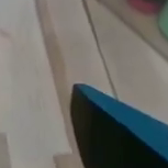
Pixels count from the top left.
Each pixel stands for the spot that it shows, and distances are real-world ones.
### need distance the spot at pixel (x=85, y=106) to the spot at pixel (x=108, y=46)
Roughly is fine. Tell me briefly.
Just about 9 inches.

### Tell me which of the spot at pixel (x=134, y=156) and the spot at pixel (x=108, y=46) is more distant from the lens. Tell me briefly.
The spot at pixel (x=108, y=46) is the more distant one.

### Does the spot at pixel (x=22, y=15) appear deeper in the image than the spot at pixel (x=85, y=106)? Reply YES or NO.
YES

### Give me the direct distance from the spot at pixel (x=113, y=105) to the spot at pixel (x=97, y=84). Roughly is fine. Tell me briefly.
roughly 8 inches

